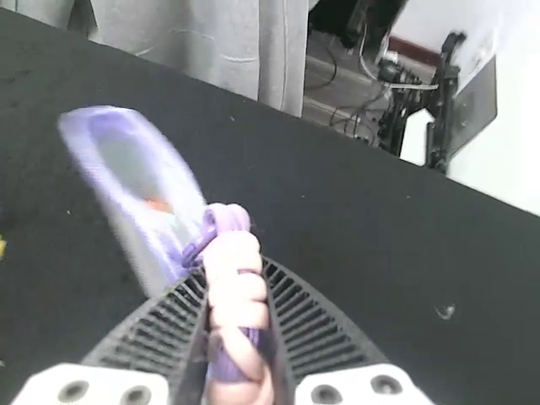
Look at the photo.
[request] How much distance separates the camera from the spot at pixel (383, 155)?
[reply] 47.3 cm
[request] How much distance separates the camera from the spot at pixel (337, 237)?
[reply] 41.4 cm
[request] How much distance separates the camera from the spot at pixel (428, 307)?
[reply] 39.2 cm
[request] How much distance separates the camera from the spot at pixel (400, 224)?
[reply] 43.2 cm
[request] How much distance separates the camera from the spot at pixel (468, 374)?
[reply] 36.8 cm
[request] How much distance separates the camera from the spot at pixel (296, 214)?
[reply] 41.9 cm
